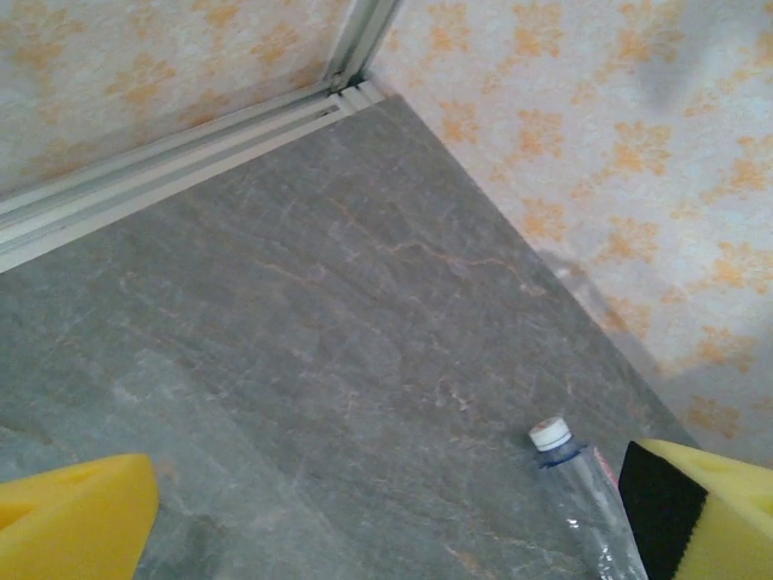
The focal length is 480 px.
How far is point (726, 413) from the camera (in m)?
0.506
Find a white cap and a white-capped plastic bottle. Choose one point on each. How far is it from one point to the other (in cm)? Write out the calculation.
White cap: at (548, 434), depth: about 40.9 cm
White-capped plastic bottle: at (577, 480), depth: about 39.2 cm
Difference across the image: about 3.8 cm
Depth difference = 40.9 - 39.2 = 1.7 cm
Straight-line distance = sqrt(difference across the image^2 + depth difference^2) = sqrt(3.8^2 + 1.7^2) = 4.2 cm
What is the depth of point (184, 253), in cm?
37.1
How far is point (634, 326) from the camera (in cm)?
52.3
